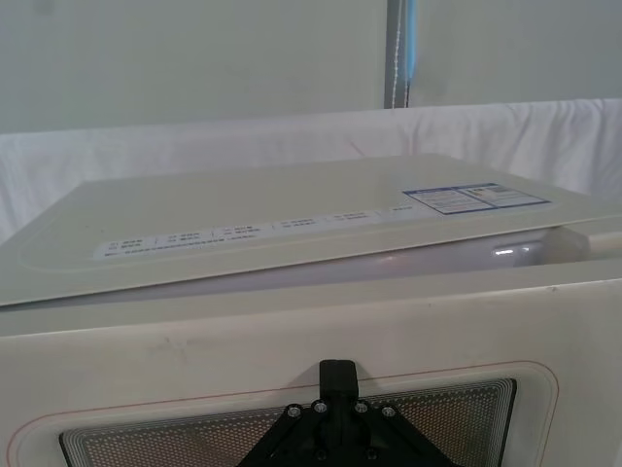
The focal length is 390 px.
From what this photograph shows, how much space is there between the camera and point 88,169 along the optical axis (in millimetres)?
466

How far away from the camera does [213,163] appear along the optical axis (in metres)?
0.50

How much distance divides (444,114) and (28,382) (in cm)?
57.2

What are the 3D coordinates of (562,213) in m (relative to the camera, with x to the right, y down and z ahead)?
(0.169, -0.014, 0.260)

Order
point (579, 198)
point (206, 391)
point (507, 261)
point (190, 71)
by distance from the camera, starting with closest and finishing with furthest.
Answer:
point (206, 391) → point (507, 261) → point (579, 198) → point (190, 71)

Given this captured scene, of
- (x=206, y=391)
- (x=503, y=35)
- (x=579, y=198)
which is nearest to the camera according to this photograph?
(x=206, y=391)

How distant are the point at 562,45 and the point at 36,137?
997mm

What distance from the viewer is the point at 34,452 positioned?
17.3 centimetres

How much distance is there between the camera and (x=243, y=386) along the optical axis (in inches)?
6.85

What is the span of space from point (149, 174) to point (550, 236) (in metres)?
0.44

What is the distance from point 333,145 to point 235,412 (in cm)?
41.5

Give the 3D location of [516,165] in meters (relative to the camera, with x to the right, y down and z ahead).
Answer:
(0.332, -0.112, 0.626)

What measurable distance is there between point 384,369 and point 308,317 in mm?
45

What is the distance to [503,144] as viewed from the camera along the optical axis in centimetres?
60.8

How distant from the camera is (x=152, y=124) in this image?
70.1cm

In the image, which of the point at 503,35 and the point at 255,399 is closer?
the point at 255,399

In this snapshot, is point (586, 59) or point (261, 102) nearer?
point (261, 102)

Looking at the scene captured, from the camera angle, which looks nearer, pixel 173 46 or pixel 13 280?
pixel 13 280

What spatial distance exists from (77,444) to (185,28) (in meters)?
0.68

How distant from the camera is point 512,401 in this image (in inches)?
7.68

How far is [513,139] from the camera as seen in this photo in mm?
610

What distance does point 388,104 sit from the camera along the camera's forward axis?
77.5 centimetres

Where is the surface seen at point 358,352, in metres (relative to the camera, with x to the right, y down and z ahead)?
(0.020, 0.054, 0.175)
